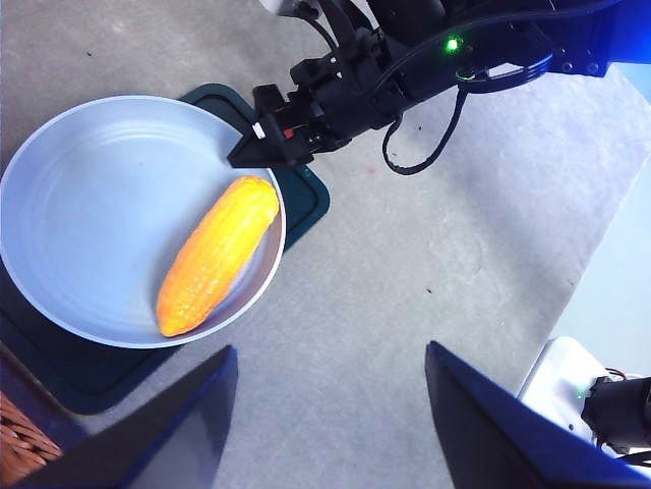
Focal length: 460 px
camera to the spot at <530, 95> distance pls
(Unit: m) 0.609m
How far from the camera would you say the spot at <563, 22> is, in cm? 23.9cm
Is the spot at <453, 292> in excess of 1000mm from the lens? no
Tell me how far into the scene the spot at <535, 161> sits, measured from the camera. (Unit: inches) 22.4in
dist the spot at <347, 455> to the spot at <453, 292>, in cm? 18.5cm
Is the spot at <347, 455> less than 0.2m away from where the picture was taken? no
